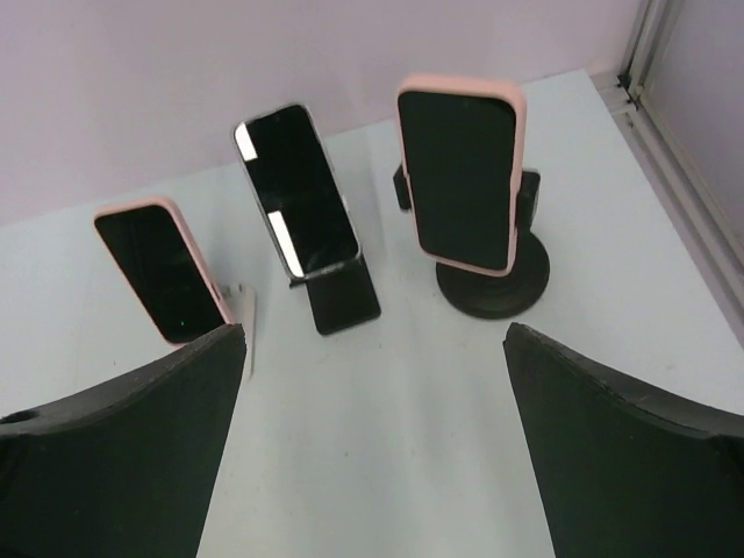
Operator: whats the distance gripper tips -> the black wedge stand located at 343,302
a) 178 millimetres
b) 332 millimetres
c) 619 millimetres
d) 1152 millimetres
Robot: b)
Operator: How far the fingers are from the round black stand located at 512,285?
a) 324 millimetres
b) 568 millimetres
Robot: a)
